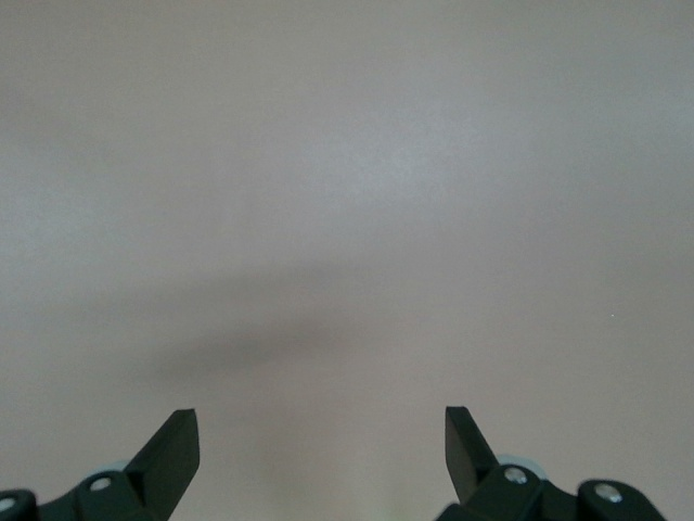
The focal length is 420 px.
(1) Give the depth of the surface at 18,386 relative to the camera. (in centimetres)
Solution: It's 63.4 cm away.
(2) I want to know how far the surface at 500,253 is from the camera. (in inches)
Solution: 25.0 in.
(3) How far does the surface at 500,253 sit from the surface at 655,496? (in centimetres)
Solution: About 47.6 cm.
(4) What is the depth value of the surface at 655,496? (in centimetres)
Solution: I'd say 67.4 cm.
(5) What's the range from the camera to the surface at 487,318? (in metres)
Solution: That's 0.645 m.
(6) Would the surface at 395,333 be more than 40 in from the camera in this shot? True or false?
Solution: False
